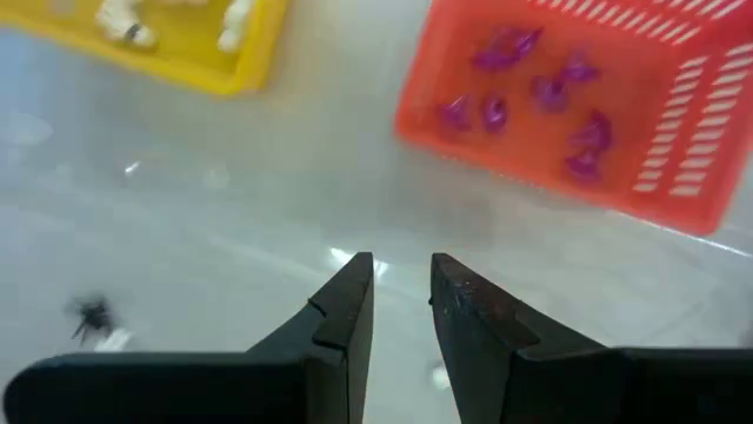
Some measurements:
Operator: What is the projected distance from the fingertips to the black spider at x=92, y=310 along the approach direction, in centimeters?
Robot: 11.7 cm.
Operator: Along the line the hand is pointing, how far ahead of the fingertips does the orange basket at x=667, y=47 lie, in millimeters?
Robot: 133 mm.
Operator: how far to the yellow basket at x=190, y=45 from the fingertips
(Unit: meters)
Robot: 0.212 m.
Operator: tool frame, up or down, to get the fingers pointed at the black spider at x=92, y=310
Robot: Down.
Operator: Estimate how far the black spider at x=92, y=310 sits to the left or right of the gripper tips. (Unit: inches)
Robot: Left 7.8 in.
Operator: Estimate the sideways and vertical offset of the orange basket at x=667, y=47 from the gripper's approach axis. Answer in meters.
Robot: Right 0.152 m and up 0.067 m.
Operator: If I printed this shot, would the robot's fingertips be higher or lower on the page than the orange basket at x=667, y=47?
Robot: Lower.
